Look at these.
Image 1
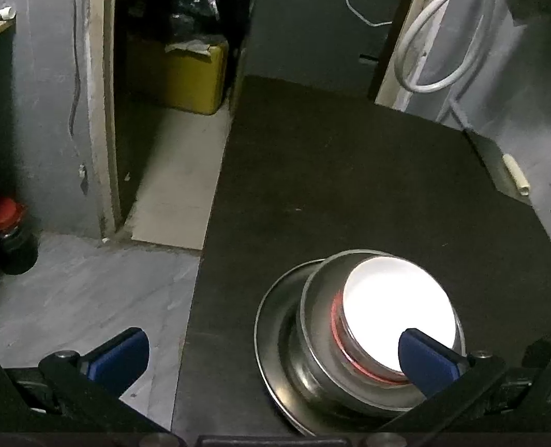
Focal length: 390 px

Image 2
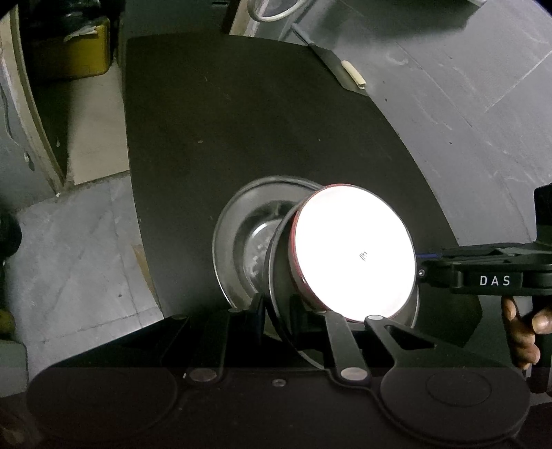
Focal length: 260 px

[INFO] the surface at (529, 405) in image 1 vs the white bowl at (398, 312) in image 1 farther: the white bowl at (398, 312) in image 1
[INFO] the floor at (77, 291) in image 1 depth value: 1076 millimeters
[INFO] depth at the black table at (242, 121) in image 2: 322 millimeters
